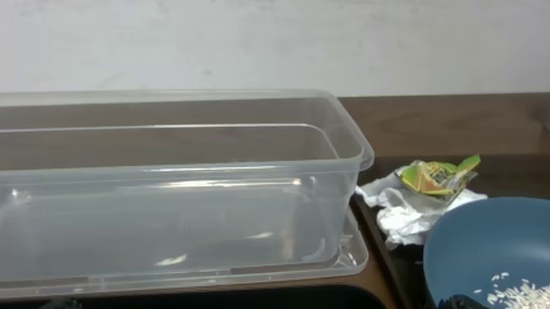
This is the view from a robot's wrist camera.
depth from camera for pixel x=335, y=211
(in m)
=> ~0.30 metres
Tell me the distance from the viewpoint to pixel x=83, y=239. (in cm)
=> ~28 centimetres
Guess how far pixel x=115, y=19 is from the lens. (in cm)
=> ~53 centimetres
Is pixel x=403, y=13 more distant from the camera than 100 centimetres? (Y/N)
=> N
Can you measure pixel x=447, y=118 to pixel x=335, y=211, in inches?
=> ~14 inches
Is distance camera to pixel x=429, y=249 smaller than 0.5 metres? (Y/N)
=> Y
